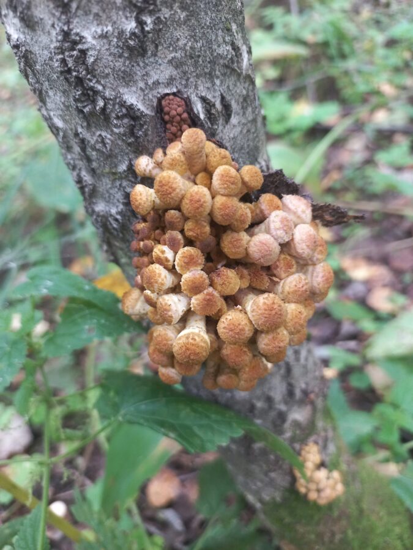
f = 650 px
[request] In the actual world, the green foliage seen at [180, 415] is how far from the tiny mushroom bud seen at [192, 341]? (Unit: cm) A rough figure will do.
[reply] Approx. 6 cm.
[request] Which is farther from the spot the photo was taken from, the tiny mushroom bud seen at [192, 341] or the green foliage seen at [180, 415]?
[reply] The green foliage.
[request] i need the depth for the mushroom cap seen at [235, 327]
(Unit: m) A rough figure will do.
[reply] Approx. 0.25 m.
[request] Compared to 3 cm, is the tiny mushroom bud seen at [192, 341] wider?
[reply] No.
